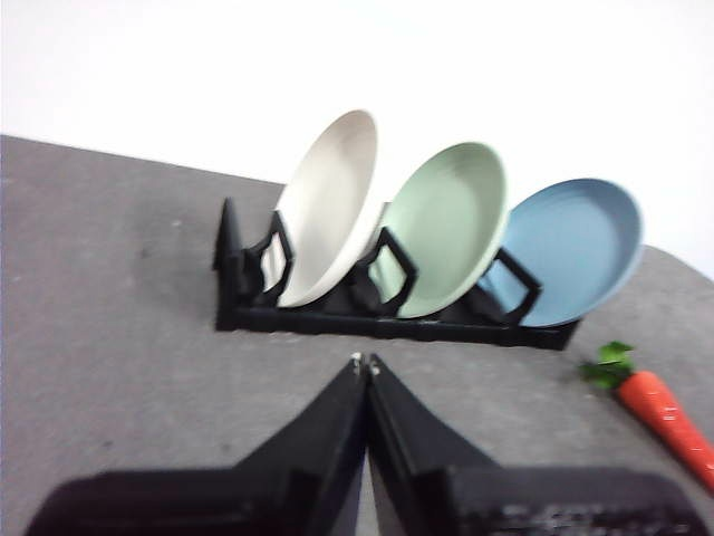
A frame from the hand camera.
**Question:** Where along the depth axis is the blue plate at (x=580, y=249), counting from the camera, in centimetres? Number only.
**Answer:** 58.1

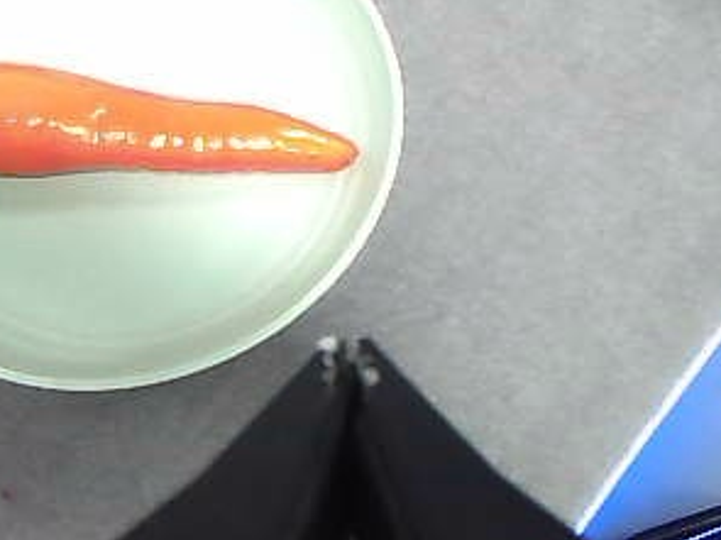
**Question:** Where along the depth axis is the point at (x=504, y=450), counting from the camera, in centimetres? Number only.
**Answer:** 37.3

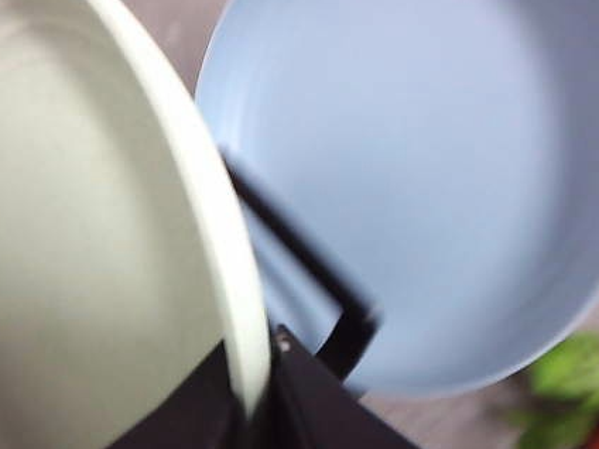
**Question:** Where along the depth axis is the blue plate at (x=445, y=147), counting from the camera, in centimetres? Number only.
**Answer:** 26.4

